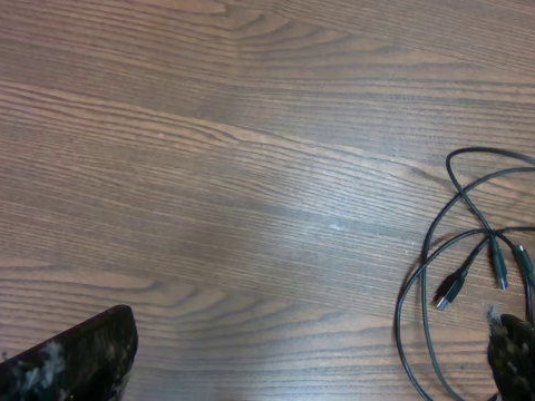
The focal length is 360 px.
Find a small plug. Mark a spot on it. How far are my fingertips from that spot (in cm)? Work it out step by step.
Where the fingertips would meet: at (315, 329), depth ≈ 9.5 cm
Small plug: at (447, 291), depth ≈ 36.6 cm
Ahead = object depth − fingertip depth = 36.6 − 9.5 = 27.1 cm
Right of the fingertips ≈ 13.1 cm
Down from the fingertips ≈ 5.8 cm
Total distance = √(ahead² + right² + down²) = √(27.1² + 13.1² + 5.8²) = 30.7 cm
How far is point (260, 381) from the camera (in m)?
0.348
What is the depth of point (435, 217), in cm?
37.6
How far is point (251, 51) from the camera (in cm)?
36.7
